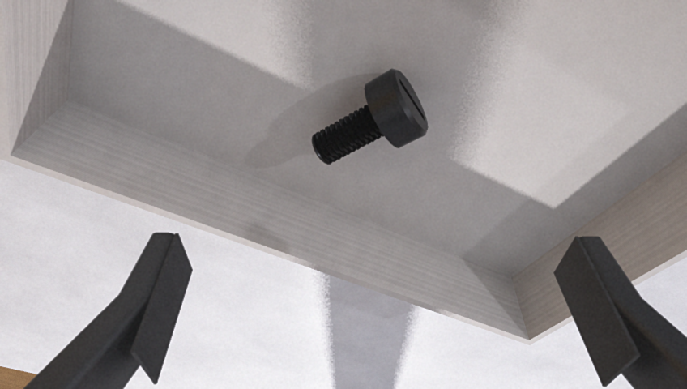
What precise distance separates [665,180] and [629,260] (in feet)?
0.138

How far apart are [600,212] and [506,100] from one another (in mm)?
95

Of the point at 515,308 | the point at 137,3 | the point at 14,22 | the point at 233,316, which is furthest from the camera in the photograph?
the point at 233,316

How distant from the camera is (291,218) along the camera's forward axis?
0.710ft

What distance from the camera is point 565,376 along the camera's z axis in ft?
1.207

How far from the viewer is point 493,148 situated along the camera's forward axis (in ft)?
0.672

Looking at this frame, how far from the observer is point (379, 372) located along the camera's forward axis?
15.07 inches

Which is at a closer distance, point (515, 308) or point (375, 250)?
point (375, 250)

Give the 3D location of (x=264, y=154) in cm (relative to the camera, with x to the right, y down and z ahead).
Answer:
(-4.0, -2.0, 21.5)

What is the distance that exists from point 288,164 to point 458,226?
10.4 centimetres

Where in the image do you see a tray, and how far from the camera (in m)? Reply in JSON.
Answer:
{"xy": [381, 216], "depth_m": 0.241}

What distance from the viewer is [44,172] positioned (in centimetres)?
17.3

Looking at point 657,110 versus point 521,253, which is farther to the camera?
point 521,253

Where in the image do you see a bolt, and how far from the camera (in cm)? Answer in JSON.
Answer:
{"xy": [387, 113], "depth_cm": 16.2}

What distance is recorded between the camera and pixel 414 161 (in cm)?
21.3

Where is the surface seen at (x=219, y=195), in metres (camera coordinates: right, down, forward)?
(-0.060, 0.001, 0.204)

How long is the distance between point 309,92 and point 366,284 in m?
0.098

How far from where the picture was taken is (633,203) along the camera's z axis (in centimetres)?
21.4

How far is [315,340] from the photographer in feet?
1.147
